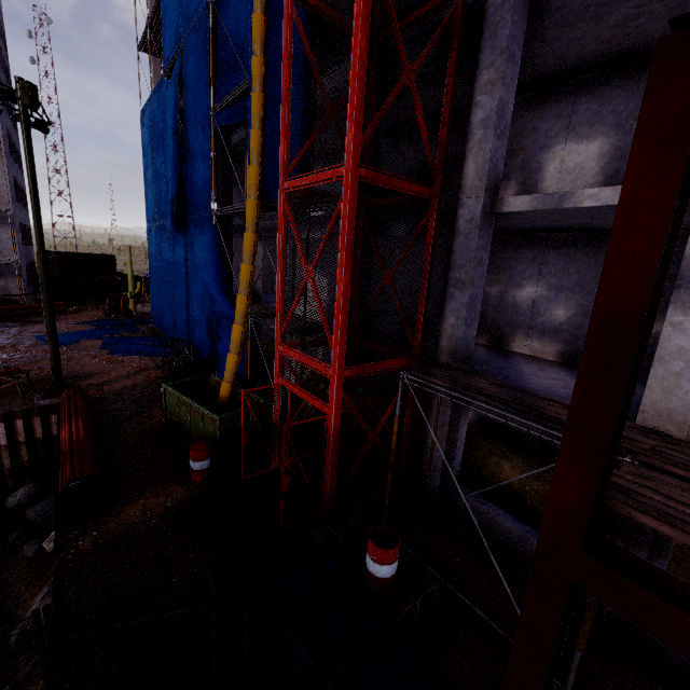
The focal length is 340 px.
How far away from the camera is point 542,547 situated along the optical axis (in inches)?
126

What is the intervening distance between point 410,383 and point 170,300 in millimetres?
21002

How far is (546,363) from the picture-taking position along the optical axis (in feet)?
32.7

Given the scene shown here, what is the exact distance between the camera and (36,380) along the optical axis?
1582 cm

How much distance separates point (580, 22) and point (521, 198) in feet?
13.4

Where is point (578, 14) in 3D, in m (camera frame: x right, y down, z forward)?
(4.80, -6.79, 7.09)

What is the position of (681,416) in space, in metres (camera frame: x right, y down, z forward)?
(5.12, 1.09, 5.24)

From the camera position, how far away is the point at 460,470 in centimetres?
1111

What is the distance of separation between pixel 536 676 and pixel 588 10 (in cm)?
1104

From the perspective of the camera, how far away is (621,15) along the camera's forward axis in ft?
23.1

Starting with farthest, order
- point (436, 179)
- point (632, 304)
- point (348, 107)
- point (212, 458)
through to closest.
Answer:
point (212, 458) > point (436, 179) > point (348, 107) > point (632, 304)

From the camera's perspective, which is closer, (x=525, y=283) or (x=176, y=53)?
(x=525, y=283)

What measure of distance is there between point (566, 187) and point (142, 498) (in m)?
14.2

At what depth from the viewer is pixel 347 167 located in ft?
21.0

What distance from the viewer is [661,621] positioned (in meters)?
2.57

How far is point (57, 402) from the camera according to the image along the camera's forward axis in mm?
13797

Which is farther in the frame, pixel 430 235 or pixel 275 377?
pixel 275 377

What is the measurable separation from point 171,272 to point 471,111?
801 inches

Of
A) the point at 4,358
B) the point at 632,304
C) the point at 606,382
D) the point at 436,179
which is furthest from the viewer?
the point at 4,358

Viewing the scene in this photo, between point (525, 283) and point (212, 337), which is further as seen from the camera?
point (212, 337)

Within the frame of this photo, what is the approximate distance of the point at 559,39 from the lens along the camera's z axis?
787 cm

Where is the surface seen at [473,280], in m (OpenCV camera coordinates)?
(2.94, -1.46, 7.86)

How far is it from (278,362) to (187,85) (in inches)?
627
